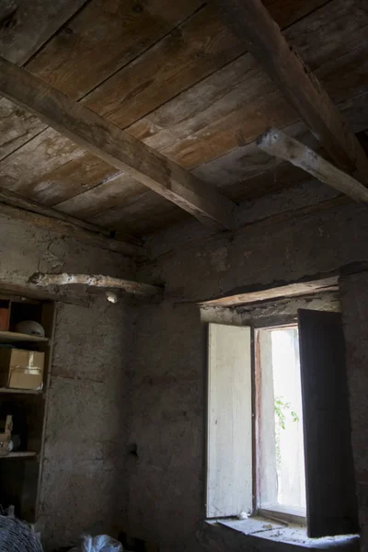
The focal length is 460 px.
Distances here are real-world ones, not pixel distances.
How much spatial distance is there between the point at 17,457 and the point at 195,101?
2.32 meters

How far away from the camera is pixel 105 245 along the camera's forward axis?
11.2ft

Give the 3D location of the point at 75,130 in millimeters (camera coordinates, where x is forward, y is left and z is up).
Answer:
(2035, 476, 642)

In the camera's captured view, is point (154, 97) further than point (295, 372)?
No

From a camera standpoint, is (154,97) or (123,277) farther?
(123,277)

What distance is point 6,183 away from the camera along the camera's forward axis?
9.09ft

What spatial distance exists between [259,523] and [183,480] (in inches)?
20.1

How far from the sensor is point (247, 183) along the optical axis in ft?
8.99

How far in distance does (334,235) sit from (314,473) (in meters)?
1.23

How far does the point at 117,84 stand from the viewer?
1.95 m

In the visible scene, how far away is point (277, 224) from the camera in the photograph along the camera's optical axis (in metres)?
2.76

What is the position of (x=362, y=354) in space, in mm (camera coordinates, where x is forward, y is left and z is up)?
(2205, -854, -375)

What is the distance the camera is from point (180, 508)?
2.86 metres

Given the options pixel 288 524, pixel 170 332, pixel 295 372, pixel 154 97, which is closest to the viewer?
pixel 154 97

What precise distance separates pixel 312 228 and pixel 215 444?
56.5 inches

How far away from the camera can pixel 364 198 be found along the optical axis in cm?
210

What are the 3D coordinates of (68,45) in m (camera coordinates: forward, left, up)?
(1.77, 0.44, 0.88)

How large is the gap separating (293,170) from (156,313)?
1442 millimetres

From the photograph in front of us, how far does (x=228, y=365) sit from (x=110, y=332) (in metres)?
0.91

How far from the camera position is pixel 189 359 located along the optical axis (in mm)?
3082

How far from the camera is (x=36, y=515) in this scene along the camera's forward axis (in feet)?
8.93

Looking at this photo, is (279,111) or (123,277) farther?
(123,277)

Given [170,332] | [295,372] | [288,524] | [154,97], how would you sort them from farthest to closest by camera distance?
[295,372] > [170,332] > [288,524] > [154,97]
